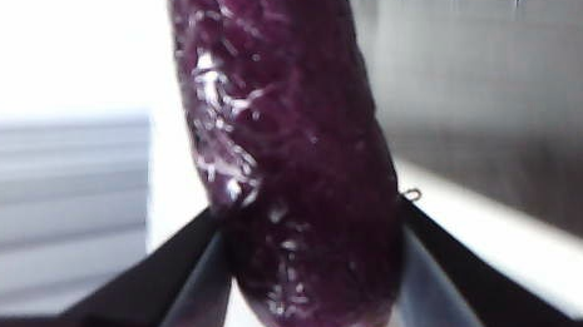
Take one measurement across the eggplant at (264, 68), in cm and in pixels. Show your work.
True span ≈ 3.3 cm
Edge pixels: (181, 86), (359, 49)
Span in the image = sqrt((359 - 181)^2 + (86 - 49)^2) = 182 px
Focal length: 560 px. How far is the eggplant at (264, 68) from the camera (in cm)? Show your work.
Depth = focal length * true span / span in the image = 560 * 3.3 / 182 = 10.2 cm
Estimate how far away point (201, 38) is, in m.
0.099
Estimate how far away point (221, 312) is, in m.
0.113
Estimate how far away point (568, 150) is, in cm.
22.3
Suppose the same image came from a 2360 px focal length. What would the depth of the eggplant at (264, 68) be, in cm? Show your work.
Depth = focal length * true span / span in the image = 2360 * 3.3 / 182 = 42.8 cm
